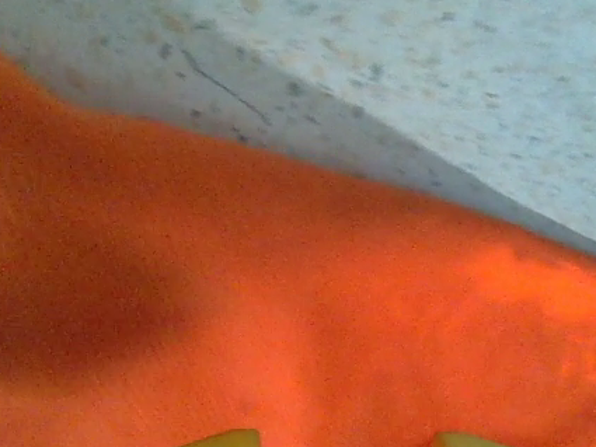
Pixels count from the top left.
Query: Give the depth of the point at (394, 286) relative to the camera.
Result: In camera coordinates, the point at (394, 286) has a depth of 17.7 cm.
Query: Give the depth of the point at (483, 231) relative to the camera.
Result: In camera coordinates, the point at (483, 231) has a depth of 19.5 cm.
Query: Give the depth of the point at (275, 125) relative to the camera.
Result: In camera coordinates, the point at (275, 125) has a depth of 14.1 cm.
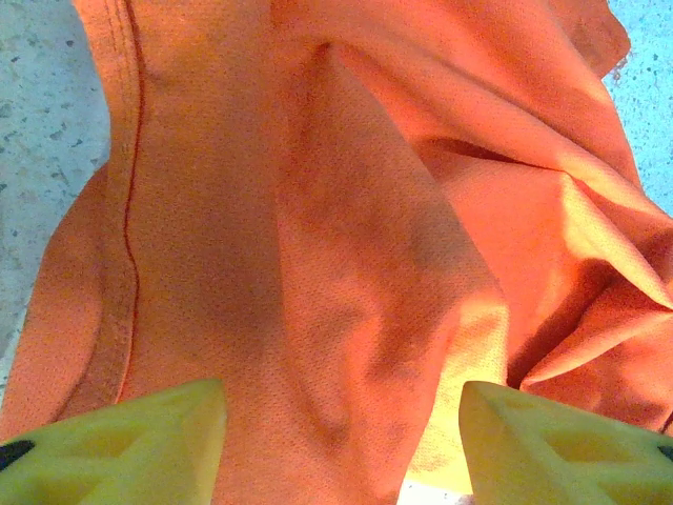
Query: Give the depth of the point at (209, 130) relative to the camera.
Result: In camera coordinates, the point at (209, 130) has a depth of 13.6 cm.
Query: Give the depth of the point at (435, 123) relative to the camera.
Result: In camera coordinates, the point at (435, 123) has a depth of 17.8 cm.
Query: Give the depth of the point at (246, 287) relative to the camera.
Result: In camera coordinates, the point at (246, 287) has a depth of 13.9 cm.
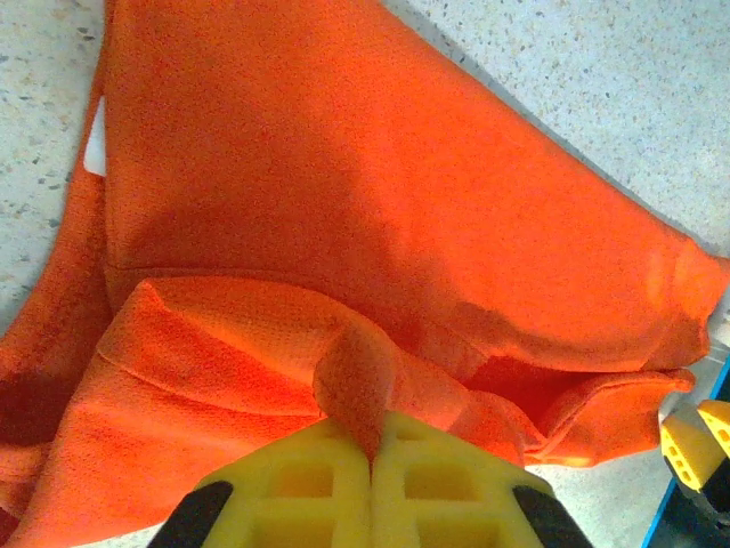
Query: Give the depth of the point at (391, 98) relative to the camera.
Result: In camera coordinates, the point at (391, 98) has a depth of 17.9 cm.
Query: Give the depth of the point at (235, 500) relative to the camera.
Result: In camera coordinates, the point at (235, 500) has a depth of 5.9 cm.
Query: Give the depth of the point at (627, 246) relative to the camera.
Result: In camera coordinates, the point at (627, 246) has a depth of 32.4 cm.
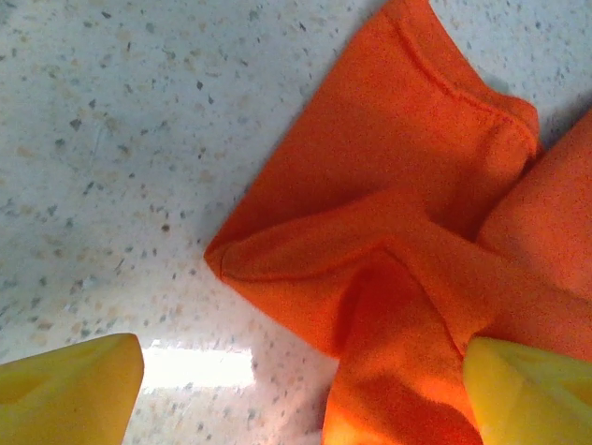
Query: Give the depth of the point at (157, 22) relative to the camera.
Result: In camera coordinates, the point at (157, 22) has a depth of 10.4 cm.
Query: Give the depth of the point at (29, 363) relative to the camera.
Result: In camera coordinates, the point at (29, 363) has a depth of 7.3 cm.
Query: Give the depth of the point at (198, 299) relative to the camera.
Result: In camera coordinates, the point at (198, 299) has a depth of 12.4 cm.
